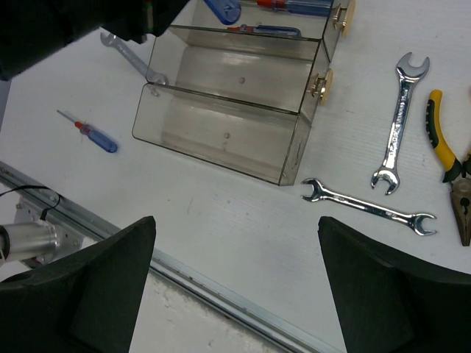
Operator: Seen from the camera, does the yellow-and-black pliers at (455, 169) appear farther or closer than the blue-handled screwdriver at (98, 137)?
Robot: closer
Operator: What horizontal direction, left or right, takes the yellow-and-black pliers at (455, 169) to the small wrench at (133, 59) in this picture?
Robot: left
Operator: Which direction, right or left, gets the yellow-and-black pliers at (455, 169) over to the blue-handled screwdriver at (98, 137)?
Robot: left
Operator: Down or up in the picture: which way must the yellow-and-black pliers at (455, 169) go to end up at the small wrench at (133, 59)?
Robot: up
Operator: Is the yellow-and-black pliers at (455, 169) a place that the small wrench at (133, 59) reaches by moving closer to the camera or farther from the camera?
Robot: closer
